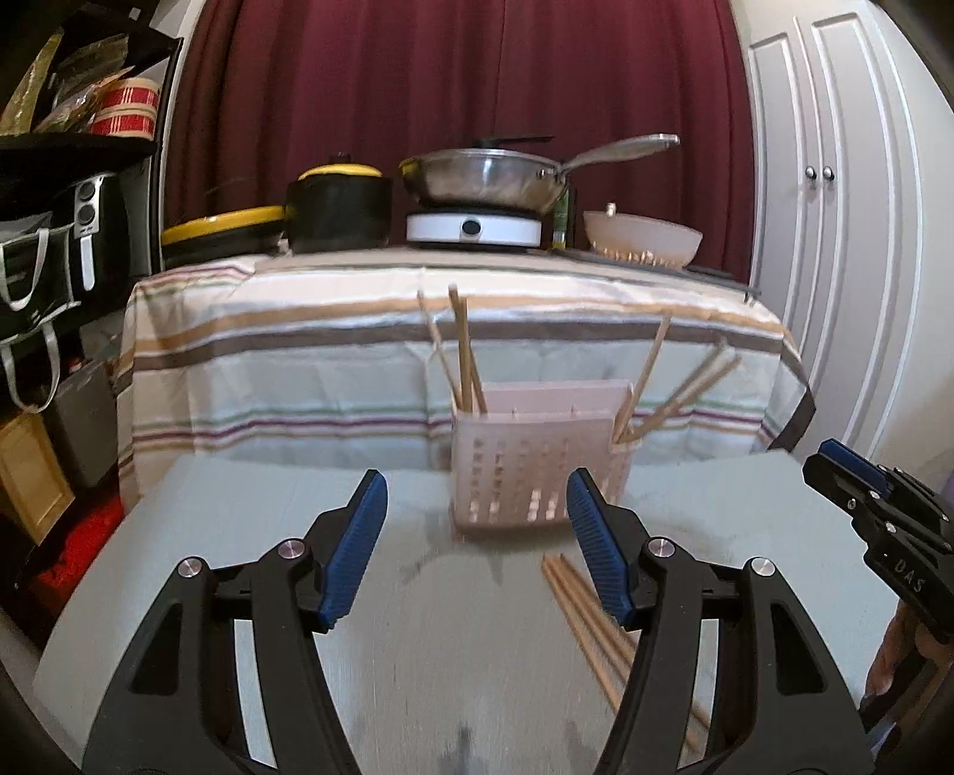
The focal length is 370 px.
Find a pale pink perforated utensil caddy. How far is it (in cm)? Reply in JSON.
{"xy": [514, 456], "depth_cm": 31.2}
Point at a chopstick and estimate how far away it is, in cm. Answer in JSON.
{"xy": [432, 326], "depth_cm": 47.7}
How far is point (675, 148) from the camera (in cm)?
82.7
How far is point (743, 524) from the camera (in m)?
0.350
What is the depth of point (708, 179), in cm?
76.7
